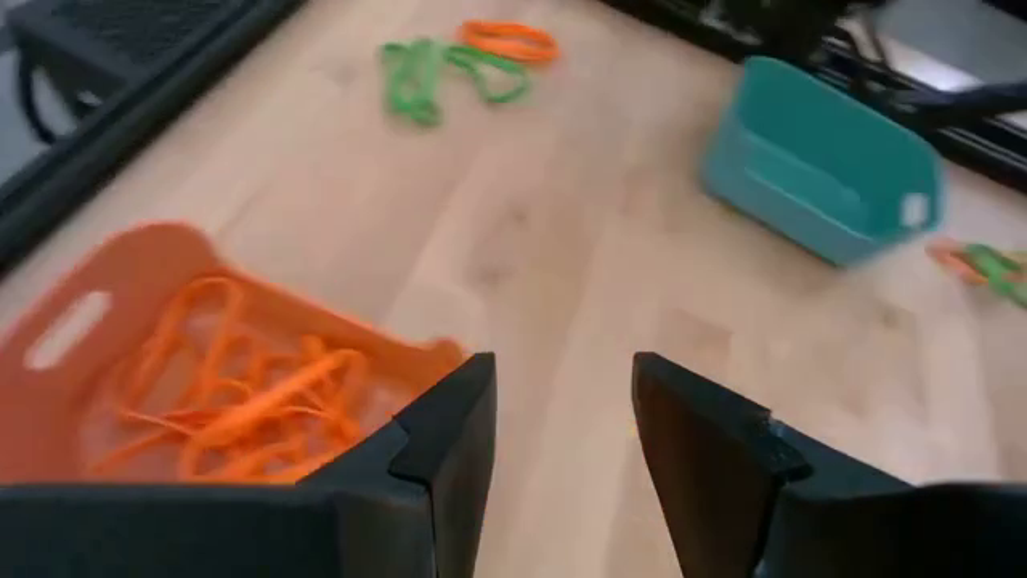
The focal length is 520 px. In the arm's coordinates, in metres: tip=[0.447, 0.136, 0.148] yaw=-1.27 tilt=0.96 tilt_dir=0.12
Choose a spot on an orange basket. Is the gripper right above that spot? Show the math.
Orange basket: pixel (154, 310)
Going straight down, the gripper lands at: (459, 516)
Offset right in the image ~ -0.140 m
Offset up in the image ~ 0.072 m
Image right, in the arm's axes = (cos(yaw), sin(yaw)) = (cos(-1.27), sin(-1.27)) = (0.296, -0.955)
Image up, in the arm's axes = (-sin(yaw), cos(yaw)) = (0.955, 0.296)
Move = offset right * image right + offset up * image up = -0.140 * (0.296, -0.955) + 0.072 * (0.955, 0.296) = (0.027, 0.155) m
Goal = tip + move = (0.447, 0.136) + (0.027, 0.155) = (0.474, 0.291) m
Distance to move = sqrt(0.027**2 + 0.155**2) = 0.157 m
Lined up (within 0.02 m)? 0.157 >= 0.02, so no
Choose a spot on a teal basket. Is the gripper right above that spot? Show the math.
Teal basket: pixel (819, 167)
Going straight down, the gripper lands at: (459, 516)
Offset right in the image ~ 0.269 m
Offset up in the image ~ 0.265 m
Image right, in the arm's axes = (cos(yaw), sin(yaw)) = (cos(-1.27), sin(-1.27)) = (0.296, -0.955)
Image up, in the arm's axes = (-sin(yaw), cos(yaw)) = (0.955, 0.296)
Move = offset right * image right + offset up * image up = 0.269 * (0.296, -0.955) + 0.265 * (0.955, 0.296) = (0.333, -0.178) m
Goal = tip + move = (0.447, 0.136) + (0.333, -0.178) = (0.780, -0.042) m
Distance to move = sqrt(0.333**2 + (-0.178)**2) = 0.378 m
Lined up (within 0.02 m)? 0.378 >= 0.02, so no
